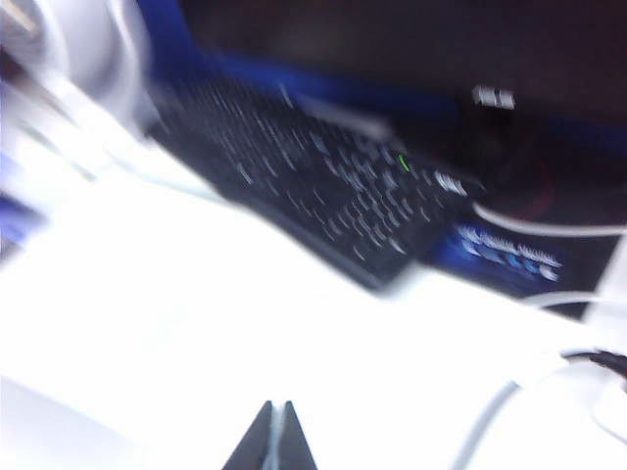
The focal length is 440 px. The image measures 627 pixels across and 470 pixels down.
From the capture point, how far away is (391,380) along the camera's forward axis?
34.4cm

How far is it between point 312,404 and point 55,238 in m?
0.341

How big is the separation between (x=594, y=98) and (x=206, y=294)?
0.342m

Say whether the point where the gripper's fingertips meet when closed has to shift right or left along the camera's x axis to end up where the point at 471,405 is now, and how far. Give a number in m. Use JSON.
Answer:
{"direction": "right", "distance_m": 0.120}

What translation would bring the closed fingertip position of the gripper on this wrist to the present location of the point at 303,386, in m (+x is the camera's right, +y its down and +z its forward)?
(-0.003, 0.082, 0.251)

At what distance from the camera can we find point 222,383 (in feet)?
1.165

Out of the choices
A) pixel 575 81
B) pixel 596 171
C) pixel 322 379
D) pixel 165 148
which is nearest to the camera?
pixel 575 81

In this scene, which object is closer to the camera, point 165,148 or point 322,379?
point 322,379

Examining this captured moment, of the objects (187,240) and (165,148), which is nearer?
(187,240)

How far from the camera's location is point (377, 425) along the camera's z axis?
323 millimetres

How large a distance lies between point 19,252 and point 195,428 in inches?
11.65

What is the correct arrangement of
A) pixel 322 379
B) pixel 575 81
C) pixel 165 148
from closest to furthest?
pixel 575 81 < pixel 322 379 < pixel 165 148

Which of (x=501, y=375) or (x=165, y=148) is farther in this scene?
(x=165, y=148)

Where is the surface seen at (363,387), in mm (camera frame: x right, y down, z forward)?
(34, 118, 342)

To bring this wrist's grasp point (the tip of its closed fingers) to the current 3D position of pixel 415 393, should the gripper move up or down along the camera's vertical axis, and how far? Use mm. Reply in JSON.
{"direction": "down", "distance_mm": 83}

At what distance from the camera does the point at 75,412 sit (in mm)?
352

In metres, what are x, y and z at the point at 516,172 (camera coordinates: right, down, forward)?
(0.197, -0.061, 0.447)

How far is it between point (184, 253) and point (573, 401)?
361 mm

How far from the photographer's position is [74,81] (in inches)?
20.98

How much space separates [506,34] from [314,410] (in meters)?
0.291

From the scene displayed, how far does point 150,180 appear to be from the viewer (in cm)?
53.8

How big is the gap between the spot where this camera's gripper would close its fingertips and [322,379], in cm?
26.5

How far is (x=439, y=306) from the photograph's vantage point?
0.384 meters

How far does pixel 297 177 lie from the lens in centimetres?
48.0

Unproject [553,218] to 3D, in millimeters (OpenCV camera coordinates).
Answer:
(220, -14, 421)

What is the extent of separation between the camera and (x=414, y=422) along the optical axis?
322mm

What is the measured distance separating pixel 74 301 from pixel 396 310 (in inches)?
11.85
